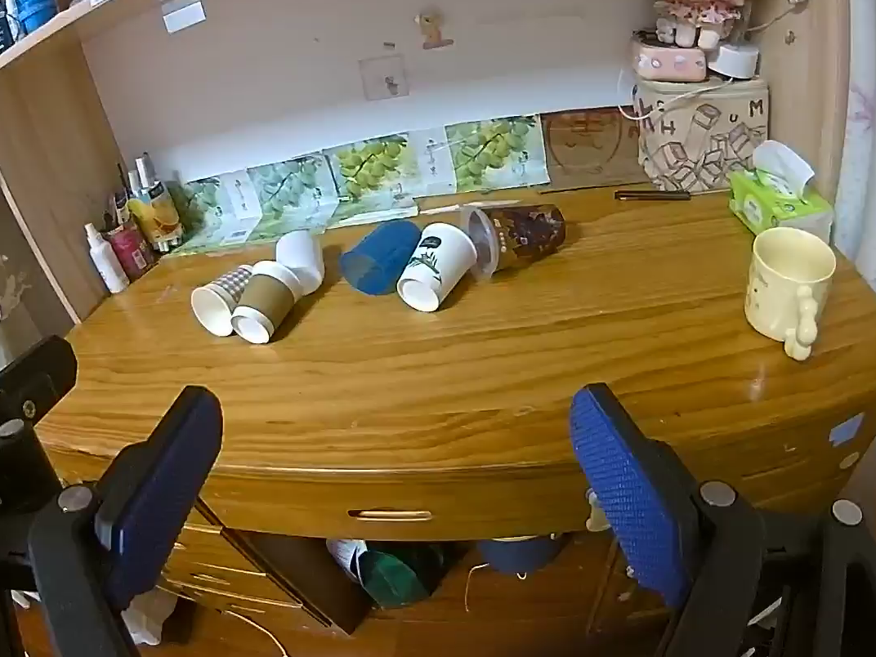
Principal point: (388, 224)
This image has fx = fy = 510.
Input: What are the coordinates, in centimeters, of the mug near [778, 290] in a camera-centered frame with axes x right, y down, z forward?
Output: [34.0, 3.3, 35.9]
